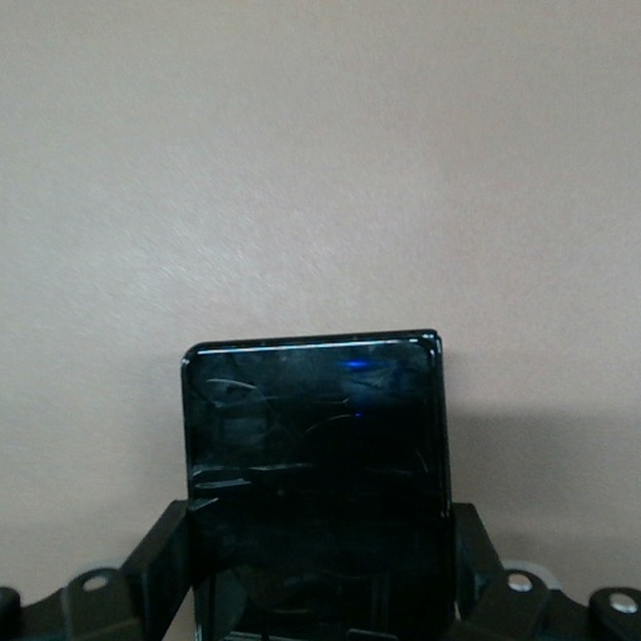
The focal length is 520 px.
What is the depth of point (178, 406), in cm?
17.3
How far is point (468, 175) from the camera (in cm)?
17.7
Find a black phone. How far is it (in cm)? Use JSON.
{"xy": [317, 448], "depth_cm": 13.5}
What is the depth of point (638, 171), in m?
0.178
